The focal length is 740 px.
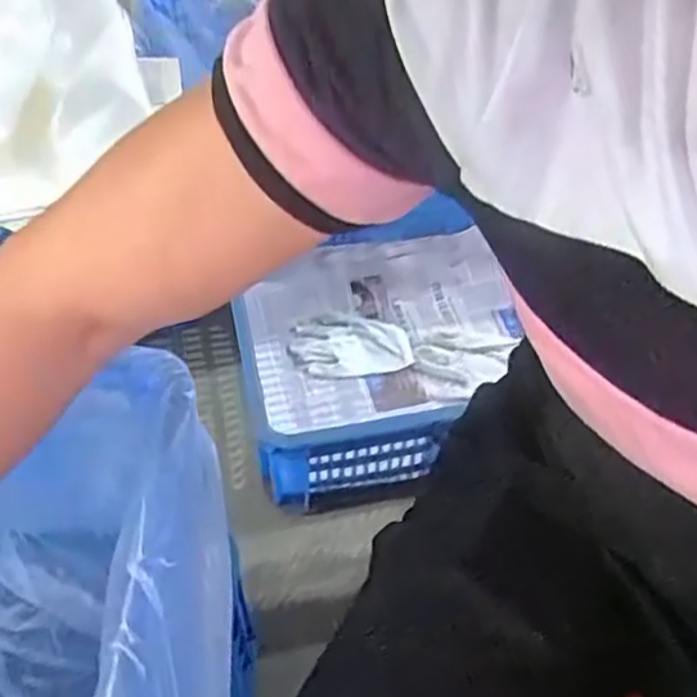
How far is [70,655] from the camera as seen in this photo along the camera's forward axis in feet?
1.909

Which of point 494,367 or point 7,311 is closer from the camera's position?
point 7,311

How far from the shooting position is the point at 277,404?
102.7 centimetres

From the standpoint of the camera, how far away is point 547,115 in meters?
0.244

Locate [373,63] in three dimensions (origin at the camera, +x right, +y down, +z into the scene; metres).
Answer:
(0.008, -0.096, 0.251)

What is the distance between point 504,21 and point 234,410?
2.826 ft

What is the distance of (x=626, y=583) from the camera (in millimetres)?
423

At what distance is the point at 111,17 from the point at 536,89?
856 millimetres

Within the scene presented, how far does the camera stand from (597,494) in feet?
1.440

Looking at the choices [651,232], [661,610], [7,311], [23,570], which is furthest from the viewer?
[23,570]

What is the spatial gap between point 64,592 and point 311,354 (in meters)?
0.561

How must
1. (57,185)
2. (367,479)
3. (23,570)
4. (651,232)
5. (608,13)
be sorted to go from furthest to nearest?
(57,185), (367,479), (23,570), (651,232), (608,13)

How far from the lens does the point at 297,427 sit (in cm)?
101.0

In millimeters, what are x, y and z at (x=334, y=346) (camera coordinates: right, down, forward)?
(-20, -3, 1111)

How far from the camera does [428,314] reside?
116.8 centimetres

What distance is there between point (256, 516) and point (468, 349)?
0.391 metres

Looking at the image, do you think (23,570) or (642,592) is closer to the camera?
(642,592)

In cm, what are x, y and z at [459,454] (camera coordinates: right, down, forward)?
(7.6, 7.2, 50.6)

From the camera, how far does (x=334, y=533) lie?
94.3 centimetres

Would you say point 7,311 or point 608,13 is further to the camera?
point 7,311

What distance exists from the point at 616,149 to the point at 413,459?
727 millimetres

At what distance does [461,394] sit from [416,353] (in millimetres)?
89

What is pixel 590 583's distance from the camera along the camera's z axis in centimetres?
41.9
